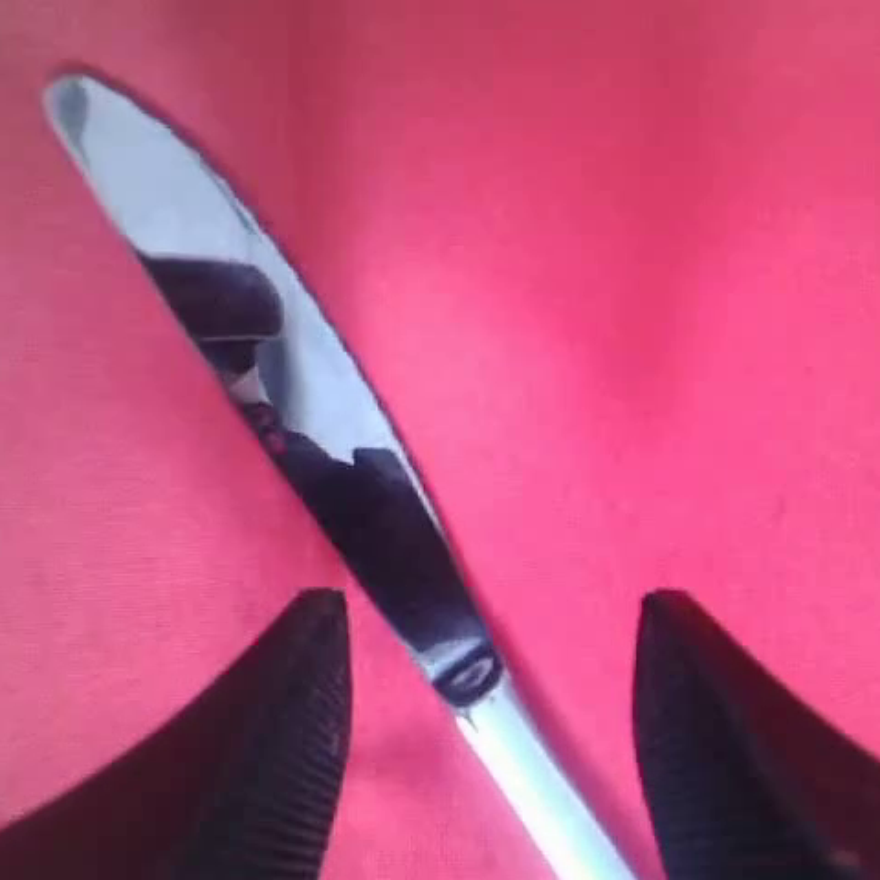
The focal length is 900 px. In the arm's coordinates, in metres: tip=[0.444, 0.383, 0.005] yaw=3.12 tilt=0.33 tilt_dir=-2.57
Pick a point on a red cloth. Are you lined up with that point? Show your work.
Red cloth: at (699, 285)
Where the gripper would land: (470, 610)
Gap right in the image ≈ 0.035 m
Gap up in the image ≈ 0.049 m
Image right, in the arm's axes = (cos(yaw), sin(yaw)) = (cos(3.12), sin(3.12)) = (-1.000, 0.022)
Image up, in the arm's axes = (-sin(yaw), cos(yaw)) = (-0.022, -1.000)
Move = gap right × image right + gap up × image up = 0.035 × (-1.000, 0.022) + 0.049 × (-0.022, -1.000) = (-0.036, -0.048) m
New position = tip + move = (0.444, 0.383) + (-0.036, -0.048) = (0.408, 0.335) m
Length of the move = √((-0.036)² + (-0.048)²) = 0.060 m
Lined up (within 0.02 m)? 0.060 ≥ 0.02, so no
